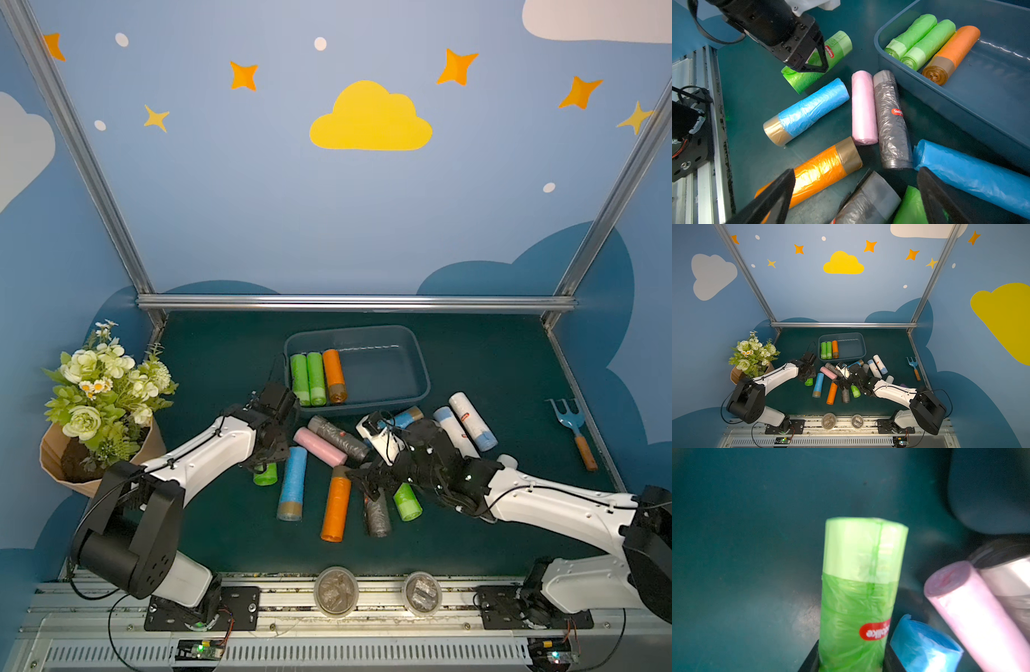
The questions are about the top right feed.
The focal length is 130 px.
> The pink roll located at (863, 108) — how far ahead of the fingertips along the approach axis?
13.1 centimeters.
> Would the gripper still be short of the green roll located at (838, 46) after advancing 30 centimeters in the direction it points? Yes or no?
No.
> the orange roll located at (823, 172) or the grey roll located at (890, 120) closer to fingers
The orange roll.
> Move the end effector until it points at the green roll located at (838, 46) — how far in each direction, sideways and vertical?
Left 2.9 centimeters and up 7.7 centimeters.
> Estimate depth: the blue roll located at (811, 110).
22.5 centimeters.
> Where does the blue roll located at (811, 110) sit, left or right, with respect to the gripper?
Left.
